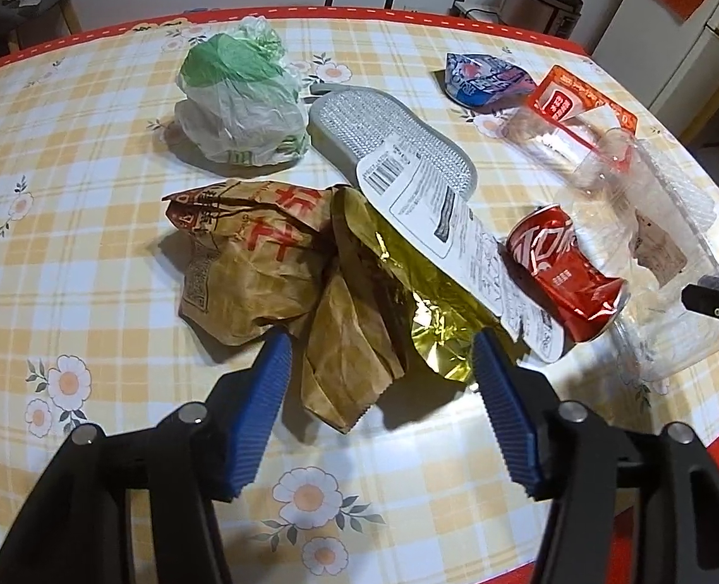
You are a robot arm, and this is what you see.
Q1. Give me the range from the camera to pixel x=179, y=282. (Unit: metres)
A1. 0.250

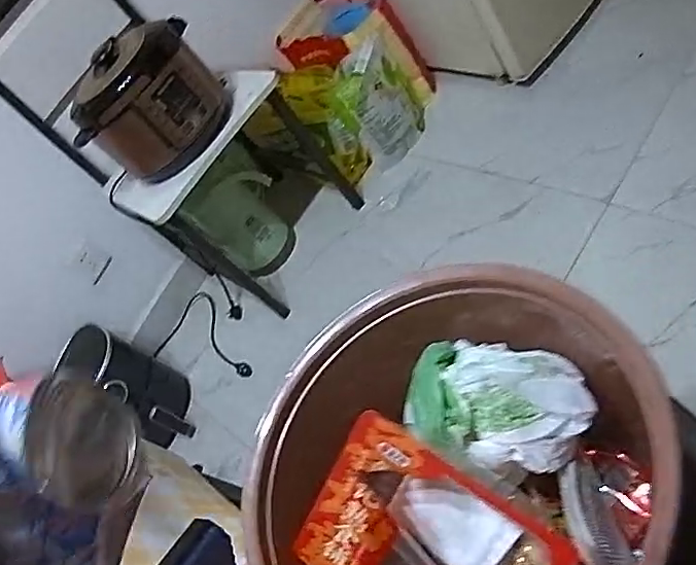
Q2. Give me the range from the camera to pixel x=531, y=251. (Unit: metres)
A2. 1.228

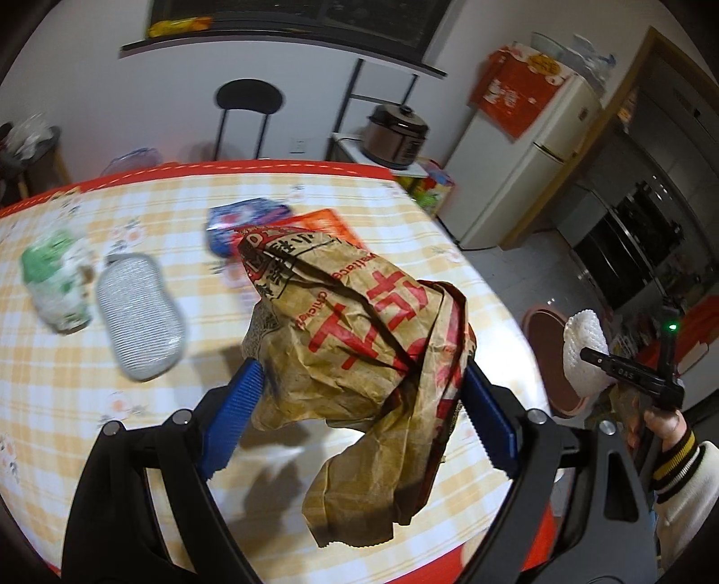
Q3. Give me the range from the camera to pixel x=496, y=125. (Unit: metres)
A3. 1.239

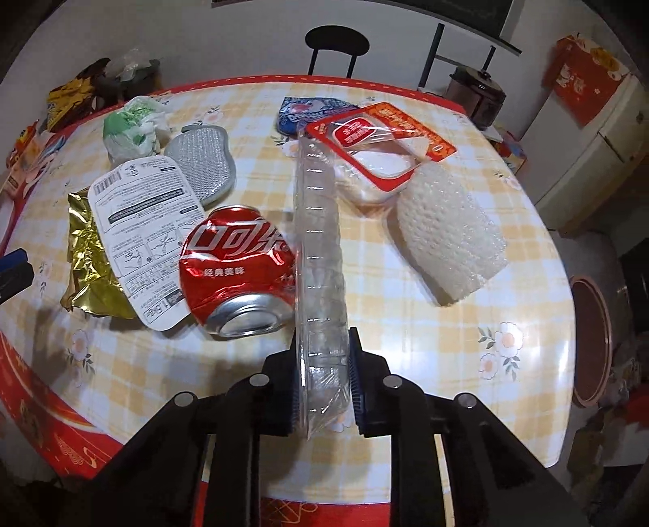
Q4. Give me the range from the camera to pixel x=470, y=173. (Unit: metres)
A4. 0.299

